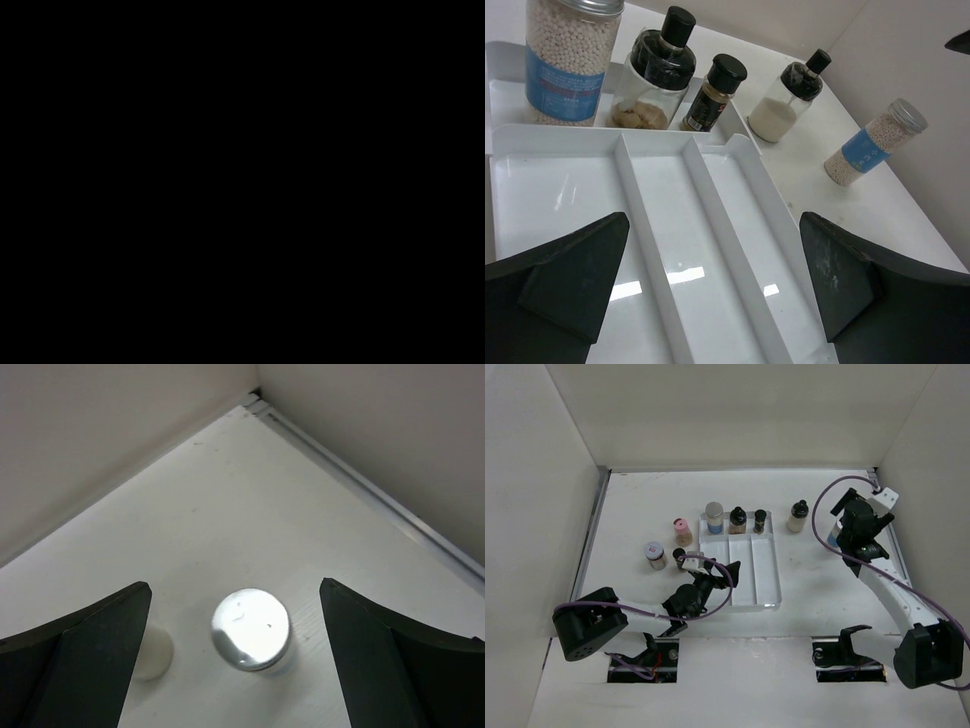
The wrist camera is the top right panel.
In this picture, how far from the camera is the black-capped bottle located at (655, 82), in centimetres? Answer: Approximately 26.3 centimetres.
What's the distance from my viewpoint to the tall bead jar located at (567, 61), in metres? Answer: Approximately 0.211 metres.
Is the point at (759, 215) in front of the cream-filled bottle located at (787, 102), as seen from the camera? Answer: Yes.
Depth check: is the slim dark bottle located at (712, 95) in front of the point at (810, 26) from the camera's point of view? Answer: Yes.
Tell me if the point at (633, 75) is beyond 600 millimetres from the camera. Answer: No.
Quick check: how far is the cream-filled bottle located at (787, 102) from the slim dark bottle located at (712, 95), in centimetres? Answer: Approximately 13.2 centimetres.
